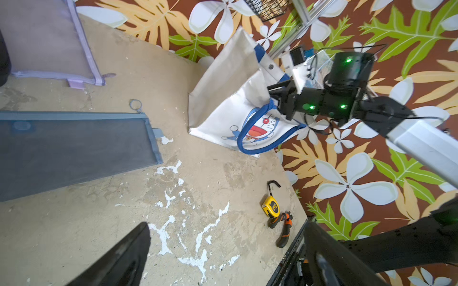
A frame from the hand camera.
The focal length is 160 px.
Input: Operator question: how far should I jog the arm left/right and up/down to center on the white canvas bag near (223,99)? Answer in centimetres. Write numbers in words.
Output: left one centimetre; up zero centimetres
